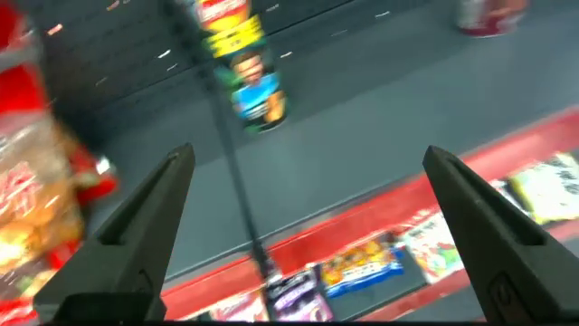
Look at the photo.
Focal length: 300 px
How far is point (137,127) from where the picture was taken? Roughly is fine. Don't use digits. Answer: four hundred sixty-six millimetres
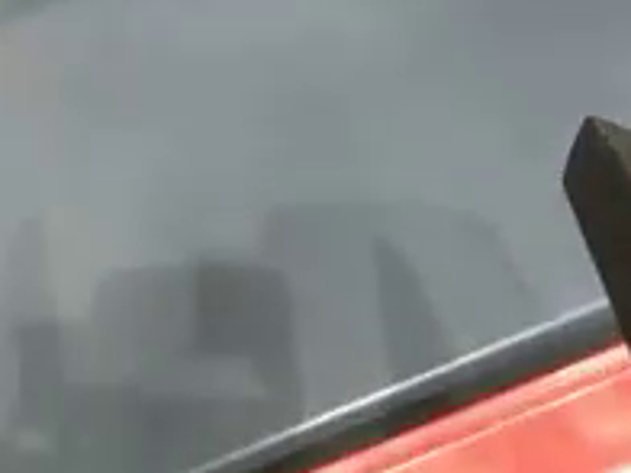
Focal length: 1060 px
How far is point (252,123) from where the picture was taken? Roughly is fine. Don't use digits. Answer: two hundred sixty-two millimetres
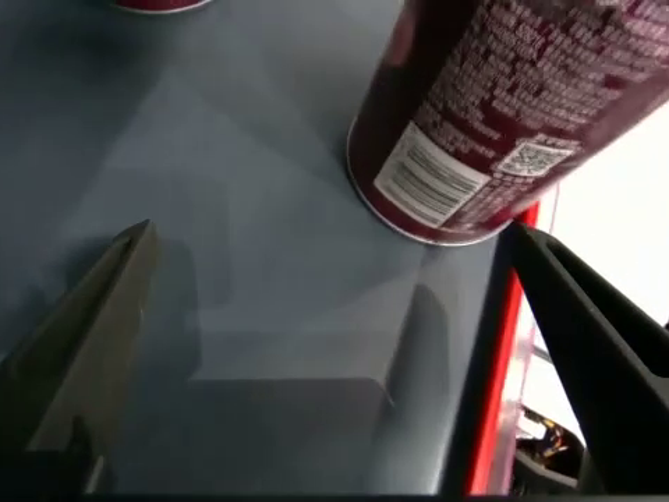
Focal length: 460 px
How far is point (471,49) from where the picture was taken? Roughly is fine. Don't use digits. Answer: ninety-three millimetres
